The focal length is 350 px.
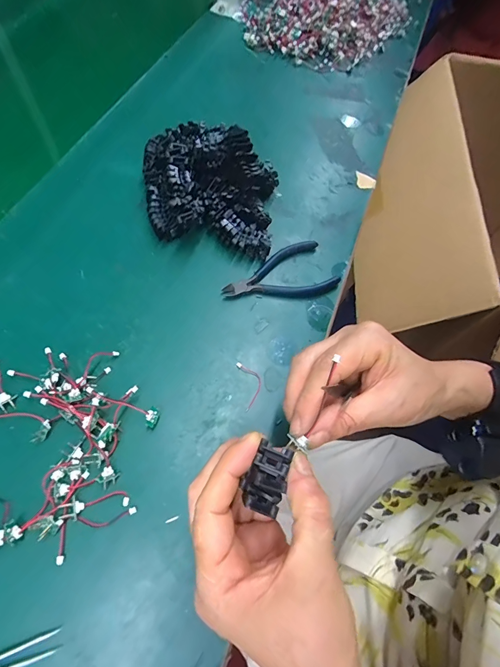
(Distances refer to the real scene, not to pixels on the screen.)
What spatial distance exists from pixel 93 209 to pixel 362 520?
0.43 metres

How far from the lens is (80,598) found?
229 millimetres

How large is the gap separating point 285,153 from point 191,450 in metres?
0.38

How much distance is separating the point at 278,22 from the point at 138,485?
72.9 centimetres

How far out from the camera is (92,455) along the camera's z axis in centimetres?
26.5

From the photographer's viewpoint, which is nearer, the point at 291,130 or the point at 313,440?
the point at 313,440

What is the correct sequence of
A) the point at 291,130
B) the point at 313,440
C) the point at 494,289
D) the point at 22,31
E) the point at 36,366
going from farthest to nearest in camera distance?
the point at 22,31 > the point at 291,130 > the point at 494,289 > the point at 36,366 > the point at 313,440

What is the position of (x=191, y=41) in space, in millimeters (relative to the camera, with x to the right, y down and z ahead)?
(-96, -479, 568)

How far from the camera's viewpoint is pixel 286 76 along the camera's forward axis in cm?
54.8

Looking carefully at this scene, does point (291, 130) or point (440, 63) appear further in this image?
point (440, 63)

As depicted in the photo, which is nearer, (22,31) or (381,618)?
(381,618)

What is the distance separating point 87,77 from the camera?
4.259ft

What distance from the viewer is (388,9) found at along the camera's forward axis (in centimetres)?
71.0

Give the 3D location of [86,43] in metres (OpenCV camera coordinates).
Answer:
(-0.576, -1.022, 1.221)

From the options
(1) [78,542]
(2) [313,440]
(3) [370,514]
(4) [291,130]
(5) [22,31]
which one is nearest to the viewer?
(2) [313,440]

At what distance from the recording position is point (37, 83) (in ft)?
4.16

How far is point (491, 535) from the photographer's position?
0.20 m

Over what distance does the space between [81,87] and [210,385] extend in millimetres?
1536

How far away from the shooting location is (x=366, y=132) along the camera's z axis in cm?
49.1

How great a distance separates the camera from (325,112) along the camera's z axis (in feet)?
1.66

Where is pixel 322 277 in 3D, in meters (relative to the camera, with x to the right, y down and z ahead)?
(0.077, -0.060, 0.368)

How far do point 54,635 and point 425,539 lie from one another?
285 mm

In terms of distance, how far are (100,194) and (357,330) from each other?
1.074 ft
